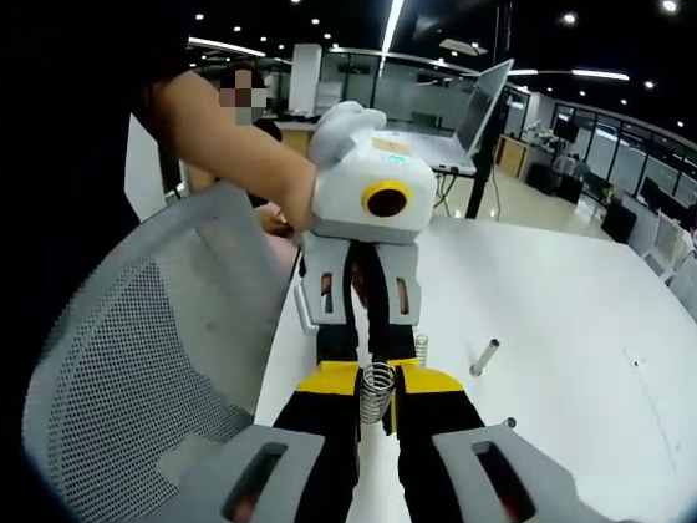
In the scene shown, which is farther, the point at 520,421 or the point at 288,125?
the point at 288,125

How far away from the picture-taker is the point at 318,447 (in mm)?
54

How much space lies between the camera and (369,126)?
146 mm

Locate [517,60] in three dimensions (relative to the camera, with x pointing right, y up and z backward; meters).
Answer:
(3.188, 3.914, -3.171)

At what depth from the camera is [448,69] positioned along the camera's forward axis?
4.113 meters

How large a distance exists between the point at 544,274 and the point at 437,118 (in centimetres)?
527.9

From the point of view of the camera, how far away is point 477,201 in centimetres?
65.9

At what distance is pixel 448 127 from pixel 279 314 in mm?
5636

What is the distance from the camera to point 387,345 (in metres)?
0.151

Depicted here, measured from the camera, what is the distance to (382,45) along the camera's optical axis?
13.104 ft

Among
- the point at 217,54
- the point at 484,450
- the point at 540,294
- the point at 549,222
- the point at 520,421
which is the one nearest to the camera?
the point at 484,450

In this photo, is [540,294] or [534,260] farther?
[534,260]

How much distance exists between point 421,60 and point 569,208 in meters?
4.093

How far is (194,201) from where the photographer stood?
0.237m

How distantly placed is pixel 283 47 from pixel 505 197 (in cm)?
525.4

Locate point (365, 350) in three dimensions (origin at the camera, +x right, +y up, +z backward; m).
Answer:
(0.018, -0.104, -0.294)

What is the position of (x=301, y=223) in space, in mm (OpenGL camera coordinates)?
(-37, 30, -207)

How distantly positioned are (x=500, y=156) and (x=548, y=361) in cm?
520.4

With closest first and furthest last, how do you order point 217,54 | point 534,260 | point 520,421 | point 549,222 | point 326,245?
point 326,245 → point 520,421 → point 534,260 → point 549,222 → point 217,54

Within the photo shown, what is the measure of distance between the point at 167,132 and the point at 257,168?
0.407 feet

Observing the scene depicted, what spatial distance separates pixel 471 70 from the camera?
159.14 inches

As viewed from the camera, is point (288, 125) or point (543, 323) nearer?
point (543, 323)

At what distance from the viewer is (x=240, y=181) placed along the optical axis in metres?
0.224
